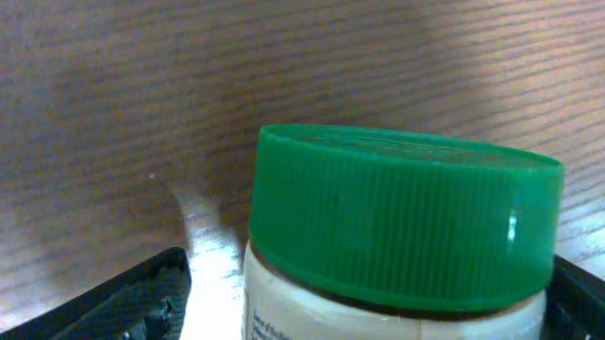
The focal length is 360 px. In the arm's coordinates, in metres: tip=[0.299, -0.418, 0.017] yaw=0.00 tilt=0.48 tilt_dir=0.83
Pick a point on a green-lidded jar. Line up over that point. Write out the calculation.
Green-lidded jar: at (400, 218)
Going straight down, the gripper lands at: (327, 239)
Offset right in the picture ≈ -0.004 m
Offset up in the picture ≈ 0.026 m
Picture right, in the arm's axes = (cos(yaw), sin(yaw)) = (cos(0.00), sin(0.00)) = (1.000, 0.000)
Picture up, in the arm's axes = (-sin(yaw), cos(yaw)) = (0.000, 1.000)
Move = offset right × picture right + offset up × picture up = -0.004 × (1.000, 0.000) + 0.026 × (0.000, 1.000) = (-0.004, 0.026) m
Target = tip + move = (0.299, -0.418) + (-0.004, 0.026) = (0.295, -0.392) m
Distance to move = √((-0.004)² + 0.026²) = 0.026 m
Already lined up (within 0.02 m)? 0.026 ≥ 0.02, so no
